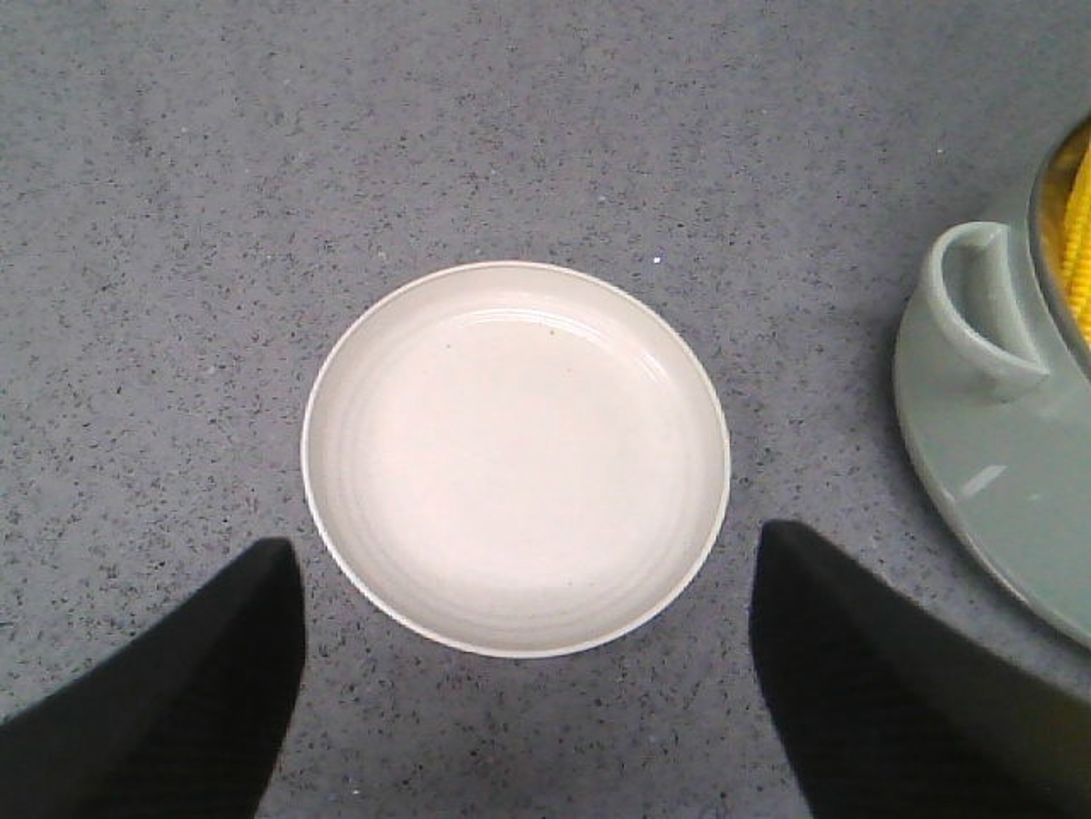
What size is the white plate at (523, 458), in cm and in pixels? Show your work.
Physical size ≈ 19.0 cm
Edge pixels: (302, 458), (728, 458)
Size in the image = 728 − 302 = 426 px
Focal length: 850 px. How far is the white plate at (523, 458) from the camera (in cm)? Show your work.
Depth = focal length × physical size / size in the image = 850 × 19.0 / 426 = 37.9 cm
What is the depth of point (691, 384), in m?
0.41
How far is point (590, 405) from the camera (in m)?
0.42
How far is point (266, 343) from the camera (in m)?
0.43
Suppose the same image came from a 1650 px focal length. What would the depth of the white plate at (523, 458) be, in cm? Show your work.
Depth = focal length × physical size / size in the image = 1650 × 19.0 / 426 = 73.6 cm
